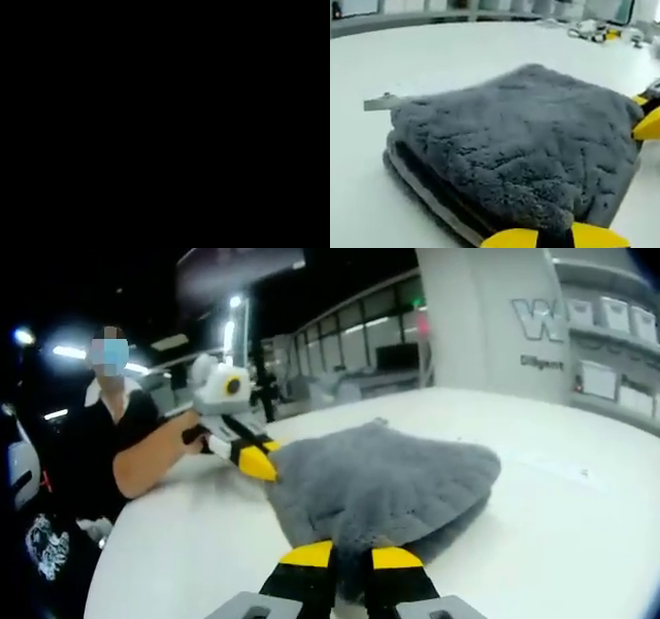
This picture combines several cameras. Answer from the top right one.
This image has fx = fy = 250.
In this image, the depth of point 441,84 is roughly 376 millimetres.
The Euclidean distance from point 659,231 to point 429,212 measures 168 millimetres.
The distance separating point 602,199 and point 441,84 is roughly 300 millimetres.
distance from point 430,124 to point 602,3 is roughly 5938 millimetres
Point 429,212 sits 159 millimetres from the camera.
The distance from the camera to point 430,124 is 166 millimetres.
The distance from the camera to point 602,199 is 140 millimetres.
